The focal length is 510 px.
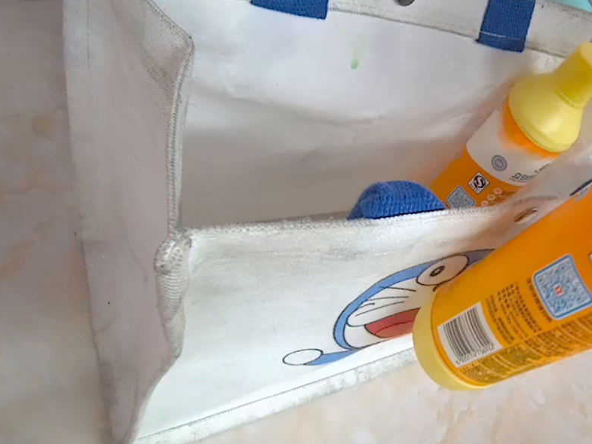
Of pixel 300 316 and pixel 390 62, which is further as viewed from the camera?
pixel 390 62

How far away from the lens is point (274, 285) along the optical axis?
0.18 m

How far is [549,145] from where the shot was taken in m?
0.30

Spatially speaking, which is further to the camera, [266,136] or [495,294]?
[266,136]

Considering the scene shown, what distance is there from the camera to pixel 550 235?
17.1 centimetres

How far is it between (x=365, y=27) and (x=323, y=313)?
0.15 m

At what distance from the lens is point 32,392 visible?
0.34 m

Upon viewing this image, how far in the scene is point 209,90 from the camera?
283mm

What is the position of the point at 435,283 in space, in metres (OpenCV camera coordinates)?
(0.066, 0.027, 0.230)

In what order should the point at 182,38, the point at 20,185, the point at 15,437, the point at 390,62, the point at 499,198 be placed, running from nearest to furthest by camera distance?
the point at 182,38 → the point at 390,62 → the point at 15,437 → the point at 499,198 → the point at 20,185

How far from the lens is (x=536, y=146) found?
308mm

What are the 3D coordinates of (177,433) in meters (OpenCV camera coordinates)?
(-0.071, 0.126, 0.339)

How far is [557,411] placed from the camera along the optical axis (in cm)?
43.7

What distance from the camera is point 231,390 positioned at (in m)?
0.30

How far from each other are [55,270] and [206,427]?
0.451 feet

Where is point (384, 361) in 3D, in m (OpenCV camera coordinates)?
(0.073, 0.107, 0.403)

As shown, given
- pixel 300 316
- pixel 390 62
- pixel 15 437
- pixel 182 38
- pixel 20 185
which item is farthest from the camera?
pixel 20 185

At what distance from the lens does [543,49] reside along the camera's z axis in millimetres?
317

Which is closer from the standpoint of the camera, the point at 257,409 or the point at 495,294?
the point at 495,294

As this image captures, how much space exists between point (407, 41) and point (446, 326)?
6.20 inches

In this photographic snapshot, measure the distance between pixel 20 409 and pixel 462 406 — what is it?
12.27 inches

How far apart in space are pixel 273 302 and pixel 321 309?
0.097 ft

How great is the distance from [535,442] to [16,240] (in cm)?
42.8
